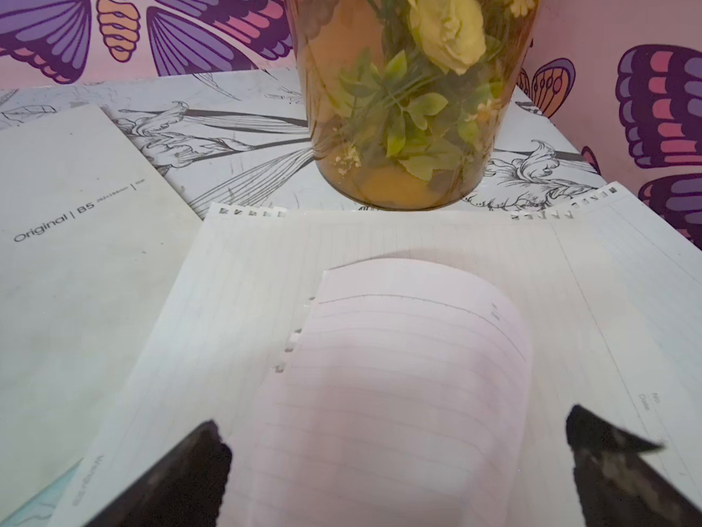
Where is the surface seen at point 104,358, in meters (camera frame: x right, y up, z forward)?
(-0.122, -0.043, 0.202)

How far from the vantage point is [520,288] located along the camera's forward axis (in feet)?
0.70

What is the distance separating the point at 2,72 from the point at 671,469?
0.58m

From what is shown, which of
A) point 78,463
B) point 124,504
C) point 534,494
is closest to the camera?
point 124,504

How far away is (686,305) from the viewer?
0.20m

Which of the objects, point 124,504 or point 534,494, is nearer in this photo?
point 124,504

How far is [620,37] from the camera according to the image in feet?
0.88

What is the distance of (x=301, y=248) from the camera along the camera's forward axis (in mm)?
239

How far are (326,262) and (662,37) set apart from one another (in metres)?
0.30

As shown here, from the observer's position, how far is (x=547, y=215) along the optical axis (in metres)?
0.25

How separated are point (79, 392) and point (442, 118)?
0.23m

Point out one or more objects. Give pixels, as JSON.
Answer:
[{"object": "smallest page", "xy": [409, 366]}]

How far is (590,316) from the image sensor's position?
7.83 inches

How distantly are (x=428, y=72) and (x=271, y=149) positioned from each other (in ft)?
0.53

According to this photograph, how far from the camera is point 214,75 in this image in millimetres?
377

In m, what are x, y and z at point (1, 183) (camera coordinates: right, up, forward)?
(-0.241, 0.054, 0.283)

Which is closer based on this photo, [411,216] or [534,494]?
[534,494]

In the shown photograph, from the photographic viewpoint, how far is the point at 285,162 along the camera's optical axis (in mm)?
292
